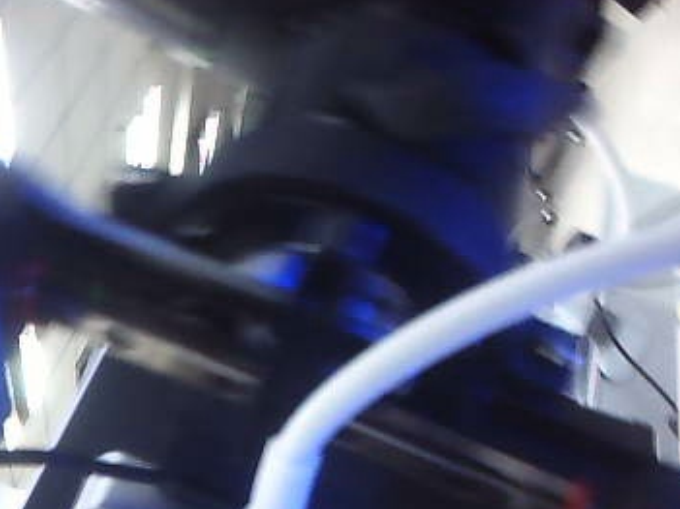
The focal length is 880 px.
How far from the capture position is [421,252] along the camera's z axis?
136mm

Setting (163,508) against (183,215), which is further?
(163,508)

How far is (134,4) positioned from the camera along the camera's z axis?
0.193m

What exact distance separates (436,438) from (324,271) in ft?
0.110

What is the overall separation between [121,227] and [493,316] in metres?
0.071

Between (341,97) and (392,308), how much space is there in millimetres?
36

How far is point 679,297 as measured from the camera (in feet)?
2.178

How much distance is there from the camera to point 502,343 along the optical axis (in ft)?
0.480

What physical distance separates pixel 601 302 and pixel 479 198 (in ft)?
1.846

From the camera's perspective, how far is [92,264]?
0.140 m

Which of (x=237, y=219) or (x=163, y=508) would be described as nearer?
(x=237, y=219)

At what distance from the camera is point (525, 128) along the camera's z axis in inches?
6.26

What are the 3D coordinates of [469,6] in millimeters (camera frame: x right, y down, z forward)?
(23, -44, 163)

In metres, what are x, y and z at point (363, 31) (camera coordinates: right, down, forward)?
(0.004, -0.039, 0.157)

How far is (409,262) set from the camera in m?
0.137

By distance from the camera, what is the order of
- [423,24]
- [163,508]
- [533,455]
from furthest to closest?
1. [163,508]
2. [423,24]
3. [533,455]

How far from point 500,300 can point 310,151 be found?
54 millimetres

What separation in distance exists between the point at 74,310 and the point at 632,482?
8.8cm

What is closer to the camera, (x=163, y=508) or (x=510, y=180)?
(x=510, y=180)

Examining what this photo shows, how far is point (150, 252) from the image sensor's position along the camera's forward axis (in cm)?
13.8

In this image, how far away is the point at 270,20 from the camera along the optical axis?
0.183m

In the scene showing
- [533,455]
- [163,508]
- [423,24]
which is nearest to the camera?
[533,455]

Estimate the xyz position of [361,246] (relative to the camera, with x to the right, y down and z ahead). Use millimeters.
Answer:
(3, -1, 135)
